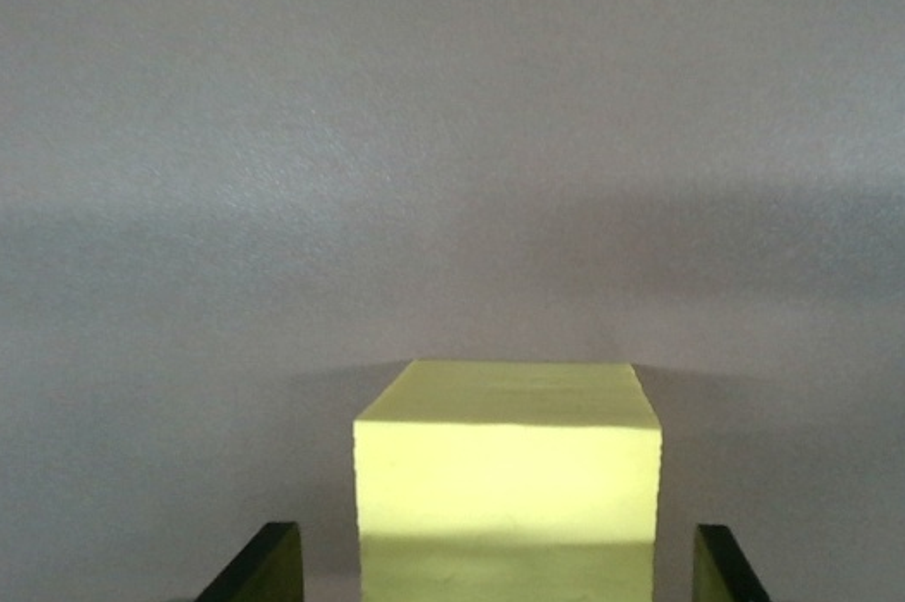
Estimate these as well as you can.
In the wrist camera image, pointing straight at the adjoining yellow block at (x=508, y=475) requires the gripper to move up.
